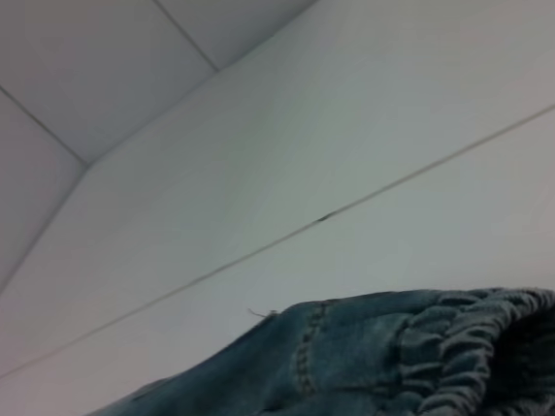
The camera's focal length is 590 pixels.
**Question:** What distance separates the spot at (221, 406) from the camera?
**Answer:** It's 318 millimeters away.

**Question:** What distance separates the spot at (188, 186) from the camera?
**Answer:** It's 717 millimeters away.

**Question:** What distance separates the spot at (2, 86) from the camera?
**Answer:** It's 1102 millimeters away.

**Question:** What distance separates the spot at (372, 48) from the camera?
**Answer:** It's 628 millimeters away.

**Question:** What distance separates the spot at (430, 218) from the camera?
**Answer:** It's 353 millimeters away.

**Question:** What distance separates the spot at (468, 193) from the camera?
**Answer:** It's 347 millimeters away.

